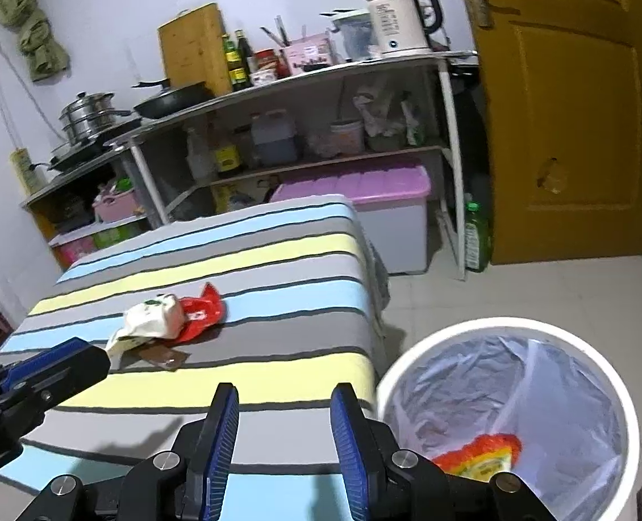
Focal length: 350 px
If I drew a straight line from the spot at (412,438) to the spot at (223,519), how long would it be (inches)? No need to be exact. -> 9
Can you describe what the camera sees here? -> A surface draped in striped cloth stands in front of metal shelves crowded with cookware, bottles and containers. Some crumpled wrappers lie on the cloth, and black and blue gripper fingers reach in from the bottom. A brown door is at the upper right, with a lined bin below it.
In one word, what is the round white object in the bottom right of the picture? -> Bin
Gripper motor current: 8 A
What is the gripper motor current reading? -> The gripper motor current is 8 A.
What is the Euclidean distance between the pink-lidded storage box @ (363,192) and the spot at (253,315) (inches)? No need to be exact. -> 32
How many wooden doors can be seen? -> One door
